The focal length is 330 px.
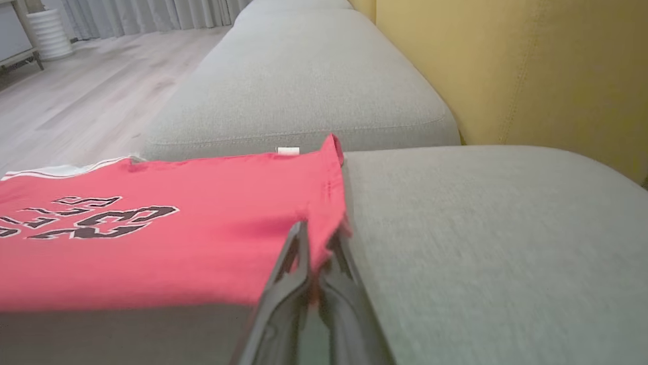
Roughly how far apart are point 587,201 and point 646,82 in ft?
0.965

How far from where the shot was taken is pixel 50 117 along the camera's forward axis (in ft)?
5.201

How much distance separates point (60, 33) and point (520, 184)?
11.577ft

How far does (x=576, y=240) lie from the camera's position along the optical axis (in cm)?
25.5

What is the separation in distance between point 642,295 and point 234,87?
0.615 meters

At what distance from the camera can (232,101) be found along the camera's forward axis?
0.585m

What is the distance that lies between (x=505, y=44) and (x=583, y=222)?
30.7 centimetres

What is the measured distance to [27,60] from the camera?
2.519 meters

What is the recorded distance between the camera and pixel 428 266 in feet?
0.763

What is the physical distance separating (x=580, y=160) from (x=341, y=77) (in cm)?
39.9

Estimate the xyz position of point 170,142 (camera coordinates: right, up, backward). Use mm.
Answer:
(-247, 64, -528)

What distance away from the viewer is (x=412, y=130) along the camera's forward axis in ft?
1.751

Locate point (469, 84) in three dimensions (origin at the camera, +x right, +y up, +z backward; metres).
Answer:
(0.240, 0.162, -0.567)

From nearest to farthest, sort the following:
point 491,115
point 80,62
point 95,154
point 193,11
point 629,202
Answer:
point 629,202 < point 491,115 < point 95,154 < point 80,62 < point 193,11

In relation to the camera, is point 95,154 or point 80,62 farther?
point 80,62

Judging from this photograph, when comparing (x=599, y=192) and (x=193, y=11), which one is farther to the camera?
(x=193, y=11)

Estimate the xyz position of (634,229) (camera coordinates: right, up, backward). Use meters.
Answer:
(0.254, -0.038, -0.269)

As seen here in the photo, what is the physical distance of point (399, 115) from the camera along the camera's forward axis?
1.781 feet

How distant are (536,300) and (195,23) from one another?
3761mm

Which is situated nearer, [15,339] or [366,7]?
[15,339]

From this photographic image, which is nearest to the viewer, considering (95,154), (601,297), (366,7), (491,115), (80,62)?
(601,297)

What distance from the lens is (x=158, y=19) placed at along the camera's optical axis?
3.276 m

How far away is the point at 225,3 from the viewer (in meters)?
3.222
